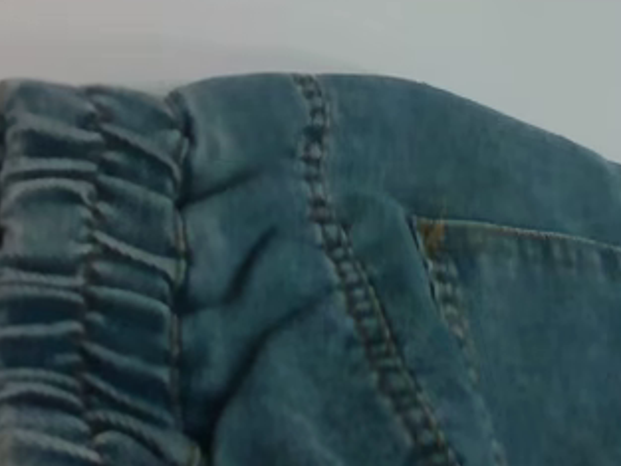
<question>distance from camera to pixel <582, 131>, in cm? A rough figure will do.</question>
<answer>42 cm, roughly.</answer>
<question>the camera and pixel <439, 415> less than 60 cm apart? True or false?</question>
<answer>true</answer>
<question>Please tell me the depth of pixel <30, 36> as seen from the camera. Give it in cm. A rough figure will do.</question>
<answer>Close to 29 cm.</answer>
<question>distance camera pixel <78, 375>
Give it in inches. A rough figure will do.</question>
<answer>Pixel <78, 375> sits about 9 in away.</answer>
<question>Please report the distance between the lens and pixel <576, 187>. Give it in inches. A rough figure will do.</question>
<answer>I'd estimate 15 in.</answer>
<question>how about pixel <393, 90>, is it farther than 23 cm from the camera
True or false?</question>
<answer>true</answer>
